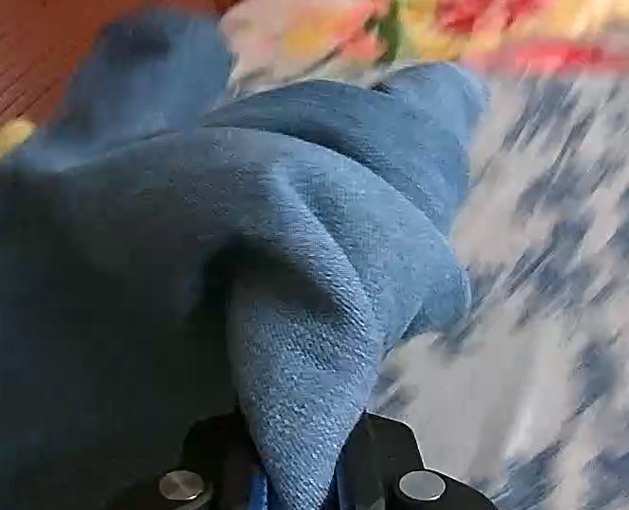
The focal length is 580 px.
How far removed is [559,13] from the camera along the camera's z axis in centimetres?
86.2

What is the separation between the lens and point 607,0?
2.760ft

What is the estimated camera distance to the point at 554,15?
85.8cm

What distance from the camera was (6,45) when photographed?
2.588 feet

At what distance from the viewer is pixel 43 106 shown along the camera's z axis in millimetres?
862

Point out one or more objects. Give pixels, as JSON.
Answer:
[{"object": "pants", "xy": [200, 246]}]
